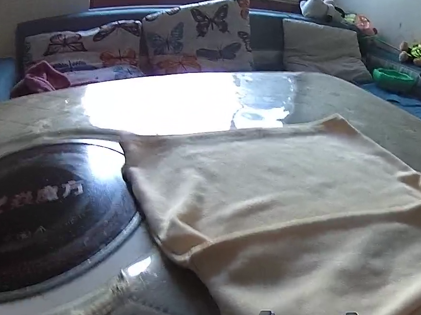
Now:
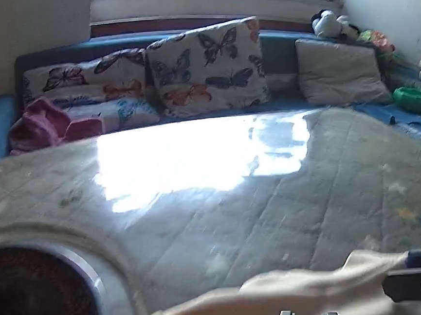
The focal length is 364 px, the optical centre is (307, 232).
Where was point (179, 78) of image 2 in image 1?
[172, 48]
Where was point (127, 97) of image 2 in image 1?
[122, 64]
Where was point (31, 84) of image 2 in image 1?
[32, 49]
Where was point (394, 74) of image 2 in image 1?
[374, 56]
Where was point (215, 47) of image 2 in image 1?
[207, 21]
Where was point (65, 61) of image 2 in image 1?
[66, 29]
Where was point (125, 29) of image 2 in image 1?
[121, 2]
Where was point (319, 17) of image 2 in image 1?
out of view
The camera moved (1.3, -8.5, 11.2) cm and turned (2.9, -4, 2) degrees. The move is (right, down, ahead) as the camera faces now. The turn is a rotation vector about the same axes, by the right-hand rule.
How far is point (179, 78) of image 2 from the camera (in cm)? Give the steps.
Match in image 1: (172, 48)
Lens distortion: too large to triangulate
Estimated depth ≈ 154.8 cm
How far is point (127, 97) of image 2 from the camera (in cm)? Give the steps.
Match in image 1: (122, 64)
Lens distortion: too large to triangulate
Estimated depth ≈ 141.1 cm
